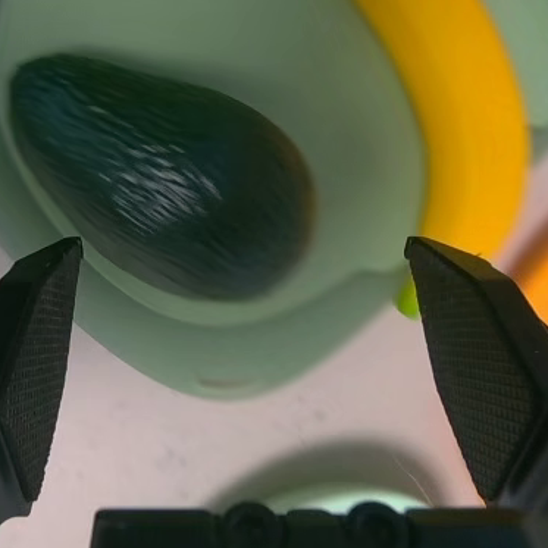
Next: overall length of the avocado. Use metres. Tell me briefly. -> Roughly 0.101 m.
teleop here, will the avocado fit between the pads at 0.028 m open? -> No
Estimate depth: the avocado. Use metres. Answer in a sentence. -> That's 0.167 m.
